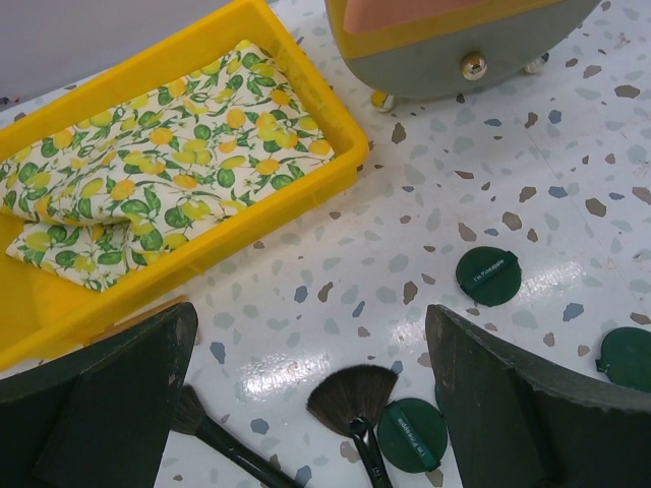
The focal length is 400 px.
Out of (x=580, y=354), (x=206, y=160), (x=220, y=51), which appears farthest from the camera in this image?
(x=220, y=51)

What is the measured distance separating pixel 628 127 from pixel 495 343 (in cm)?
37.3

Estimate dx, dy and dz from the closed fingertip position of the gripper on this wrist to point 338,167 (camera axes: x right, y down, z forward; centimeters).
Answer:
(1.3, -9.0, 17.9)

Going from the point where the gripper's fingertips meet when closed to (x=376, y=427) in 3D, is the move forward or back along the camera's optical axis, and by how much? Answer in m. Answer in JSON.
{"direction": "forward", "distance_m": 0.156}

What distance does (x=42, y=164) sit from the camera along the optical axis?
0.413 m

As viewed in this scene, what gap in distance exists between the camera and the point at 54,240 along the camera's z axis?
40.2 centimetres

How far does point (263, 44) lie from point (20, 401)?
1.496ft

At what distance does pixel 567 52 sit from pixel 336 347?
37.5 centimetres

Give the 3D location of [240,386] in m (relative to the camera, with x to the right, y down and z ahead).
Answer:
(-0.078, 0.119, 0.337)

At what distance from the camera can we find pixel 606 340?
11.70 inches

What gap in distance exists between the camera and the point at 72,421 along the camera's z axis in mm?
76

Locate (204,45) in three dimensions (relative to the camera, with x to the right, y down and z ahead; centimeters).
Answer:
(-13.9, -22.1, 42.9)

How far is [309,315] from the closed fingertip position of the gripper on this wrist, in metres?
0.204

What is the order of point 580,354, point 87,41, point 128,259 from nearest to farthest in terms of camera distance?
point 580,354 → point 128,259 → point 87,41

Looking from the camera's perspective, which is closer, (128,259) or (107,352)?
(107,352)

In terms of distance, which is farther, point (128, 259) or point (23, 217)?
point (23, 217)

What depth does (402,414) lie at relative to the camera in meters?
0.299

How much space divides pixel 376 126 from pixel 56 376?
1.229 ft

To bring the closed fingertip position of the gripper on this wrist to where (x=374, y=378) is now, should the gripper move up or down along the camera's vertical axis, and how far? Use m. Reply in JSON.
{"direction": "down", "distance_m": 0.080}

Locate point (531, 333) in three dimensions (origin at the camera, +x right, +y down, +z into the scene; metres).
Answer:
(0.159, 0.069, 0.314)

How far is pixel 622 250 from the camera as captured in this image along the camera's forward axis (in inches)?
12.77

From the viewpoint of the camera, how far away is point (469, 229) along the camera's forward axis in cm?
35.3

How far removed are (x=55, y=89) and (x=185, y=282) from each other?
1.234ft

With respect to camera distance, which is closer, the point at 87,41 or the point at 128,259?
the point at 128,259

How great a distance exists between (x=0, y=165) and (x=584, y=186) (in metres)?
0.585

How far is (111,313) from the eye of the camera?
0.351m

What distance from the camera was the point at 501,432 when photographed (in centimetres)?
8.4
